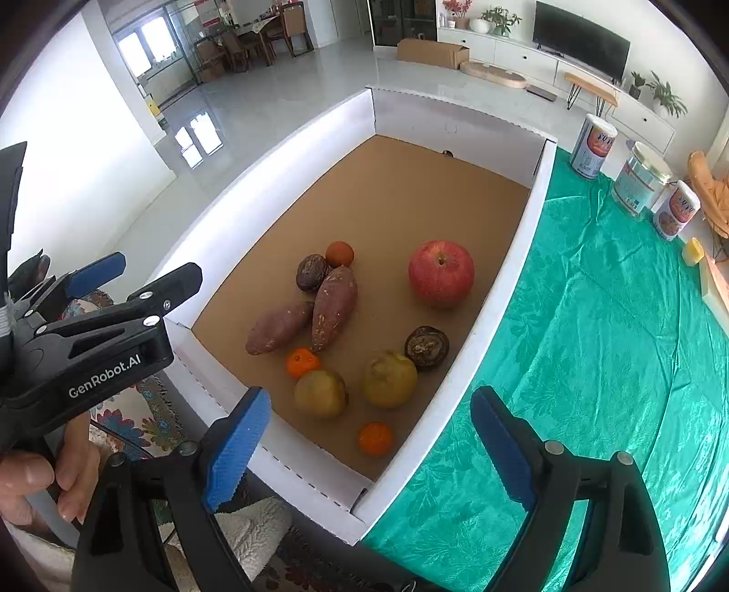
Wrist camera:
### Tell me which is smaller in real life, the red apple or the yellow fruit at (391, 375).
yellow fruit

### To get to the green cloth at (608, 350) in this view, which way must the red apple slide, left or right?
right

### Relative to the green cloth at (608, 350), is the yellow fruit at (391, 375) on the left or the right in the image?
left

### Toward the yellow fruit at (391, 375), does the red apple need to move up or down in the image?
down

